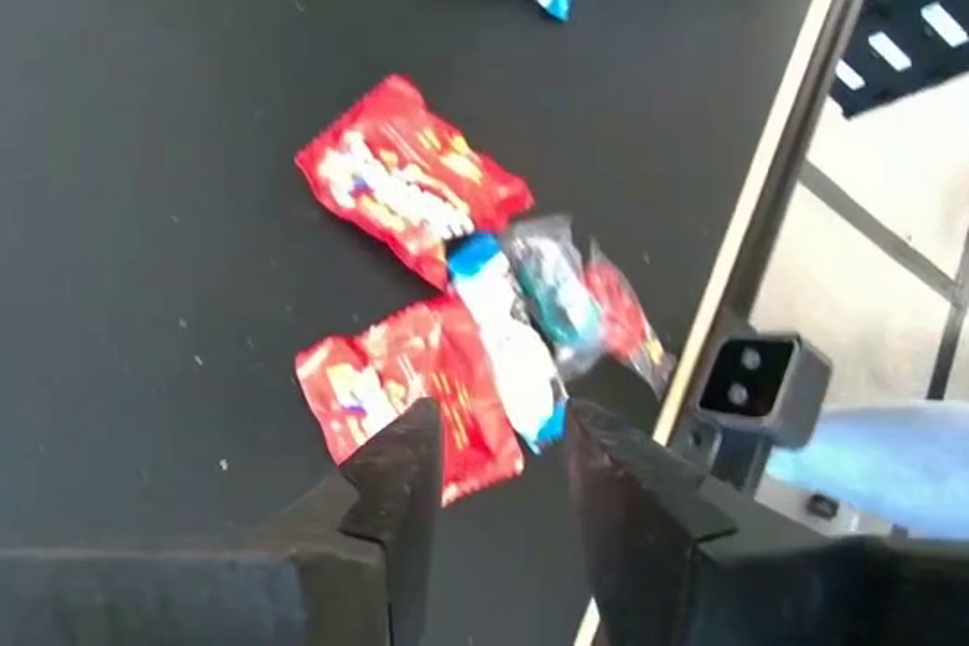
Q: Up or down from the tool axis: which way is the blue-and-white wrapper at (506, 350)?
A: down
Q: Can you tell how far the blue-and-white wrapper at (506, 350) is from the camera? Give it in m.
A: 0.240 m
